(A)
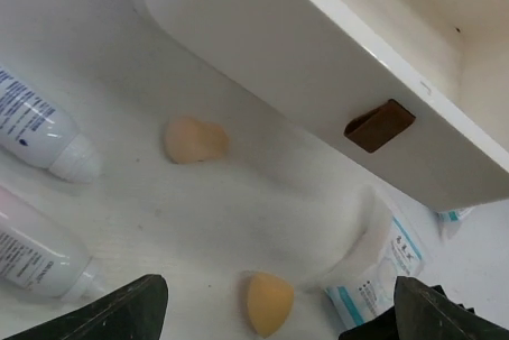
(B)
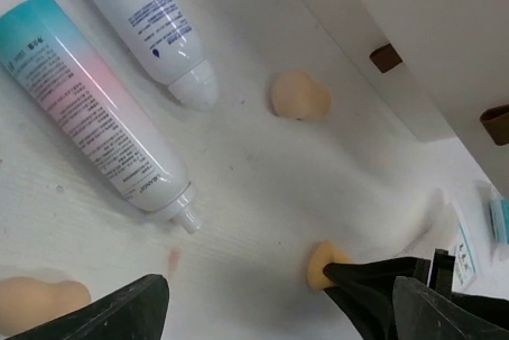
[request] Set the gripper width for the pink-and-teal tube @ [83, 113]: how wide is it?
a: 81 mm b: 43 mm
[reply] b
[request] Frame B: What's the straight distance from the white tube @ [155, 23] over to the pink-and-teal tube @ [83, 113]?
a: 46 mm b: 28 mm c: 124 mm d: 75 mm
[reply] d
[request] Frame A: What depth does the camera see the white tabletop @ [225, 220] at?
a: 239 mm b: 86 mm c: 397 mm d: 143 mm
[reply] c
